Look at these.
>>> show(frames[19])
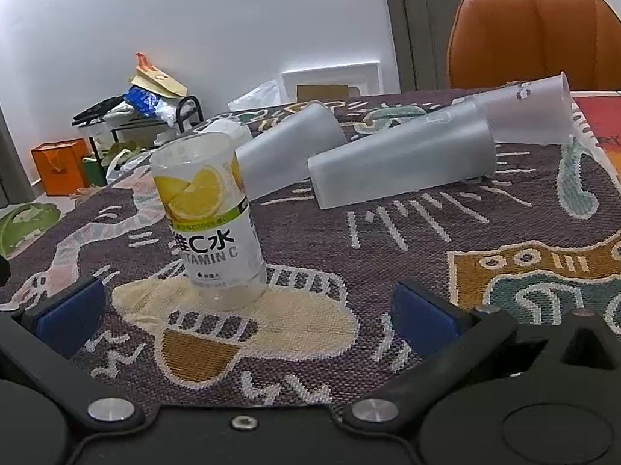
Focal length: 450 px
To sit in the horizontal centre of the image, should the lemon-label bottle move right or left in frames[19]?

right

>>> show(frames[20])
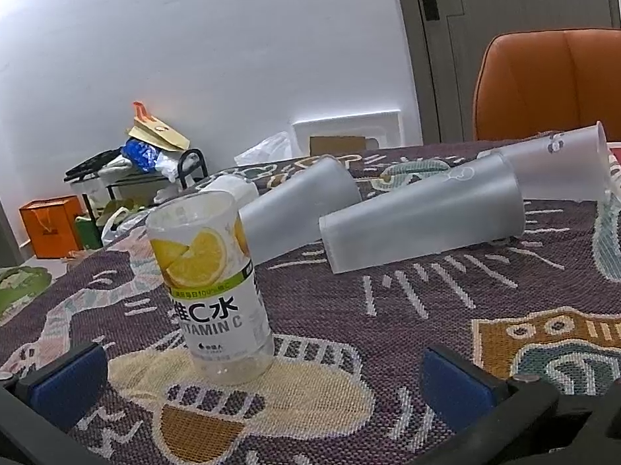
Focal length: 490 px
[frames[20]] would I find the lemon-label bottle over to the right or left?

left

